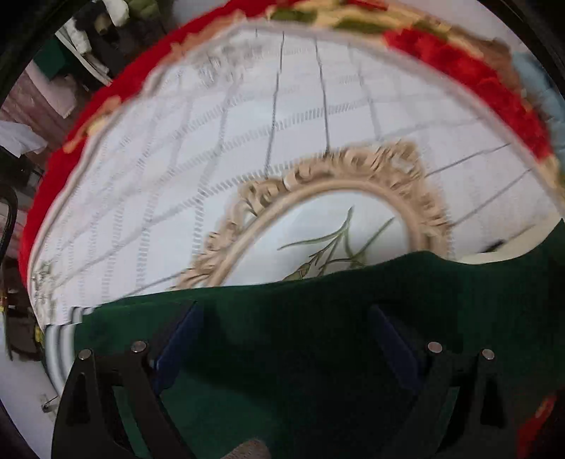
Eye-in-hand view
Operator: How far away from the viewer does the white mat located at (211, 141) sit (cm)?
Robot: 21.8 centimeters
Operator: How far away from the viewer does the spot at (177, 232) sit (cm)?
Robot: 19.5 centimeters
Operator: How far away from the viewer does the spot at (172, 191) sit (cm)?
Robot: 20.8 centimeters
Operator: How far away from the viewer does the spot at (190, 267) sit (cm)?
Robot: 18.5 centimeters
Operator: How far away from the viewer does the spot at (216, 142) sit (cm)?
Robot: 21.6 centimeters
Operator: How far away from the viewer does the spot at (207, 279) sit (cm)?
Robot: 18.0 centimeters
